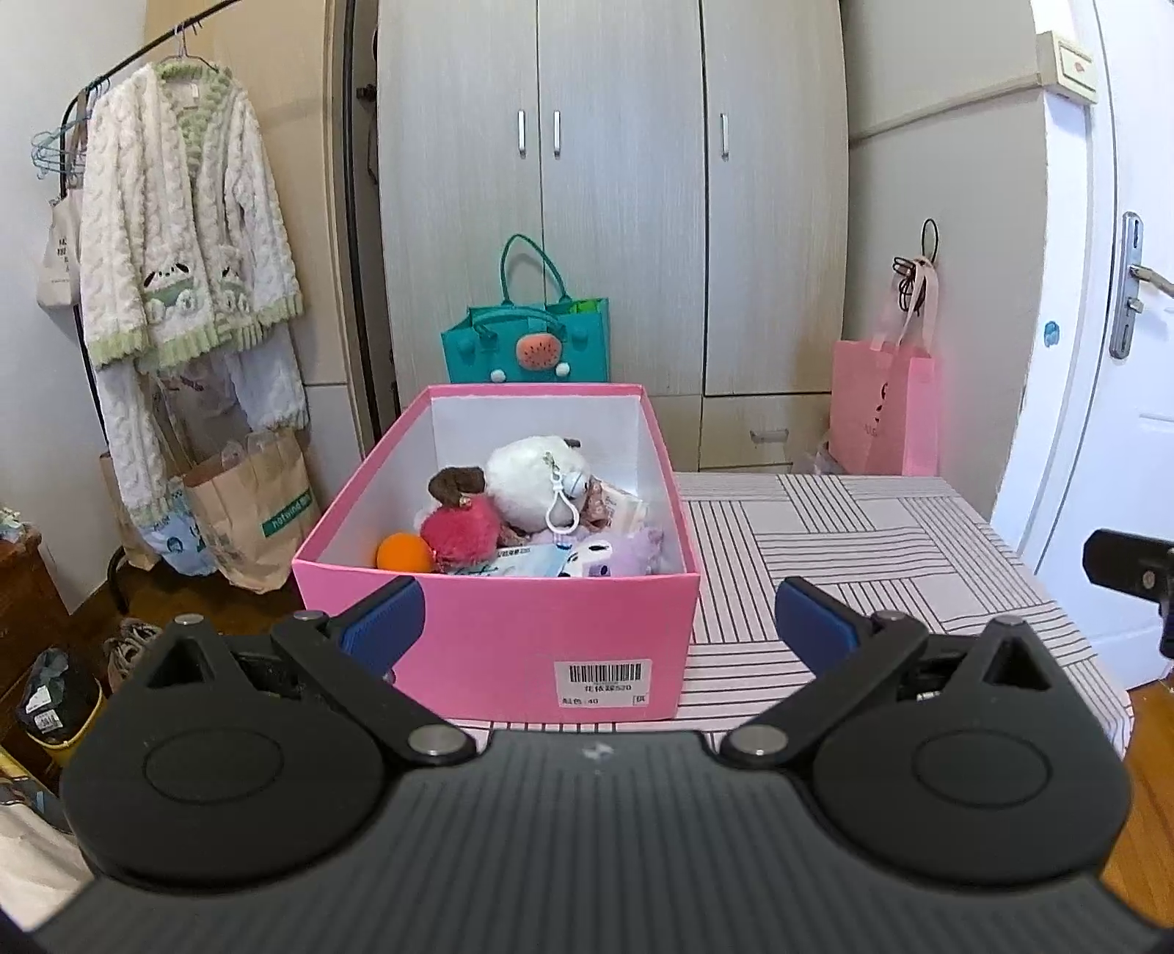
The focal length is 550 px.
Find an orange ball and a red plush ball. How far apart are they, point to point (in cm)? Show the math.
Orange ball: at (401, 555), depth ≈ 35.3 cm
Red plush ball: at (462, 534), depth ≈ 36.6 cm
Offset in the image plane ≈ 4.3 cm
Depth offset = 36.6 − 35.3 = 1.3 cm
Distance = √(offset in the image plane² + depth offset²) = √(4.3² + 1.3²) = 4.5 cm
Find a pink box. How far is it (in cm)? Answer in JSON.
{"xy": [495, 654], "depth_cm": 26.3}
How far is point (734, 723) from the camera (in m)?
0.287
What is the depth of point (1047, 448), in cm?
60.1
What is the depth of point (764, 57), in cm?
93.3
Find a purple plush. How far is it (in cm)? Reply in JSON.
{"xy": [601, 555], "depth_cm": 36.6}
